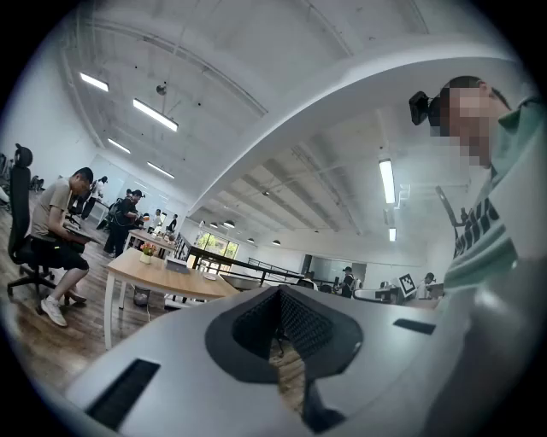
Where along the depth axis is the spot at <334, 109>, counting from the camera? A rough figure will do.
64 cm

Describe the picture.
A fisheye view of a bright, white-walled indoor workspace with several people, wooden tables and ceiling lights, seen past a grey and black device in the foreground.

How far back from the lens is the spot at <159, 270>? A rough figure will do.
88 cm

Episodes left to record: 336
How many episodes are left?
336 episodes

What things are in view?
People, wooden tables, office chair, ceiling lights, grey and black device

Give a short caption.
People at work in a bright open room, seen through a fisheye lens.

If I'm looking through this camera, how far away is the wooden table at <170, 277>? A rough figure will do.
86 cm

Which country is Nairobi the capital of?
Kenya

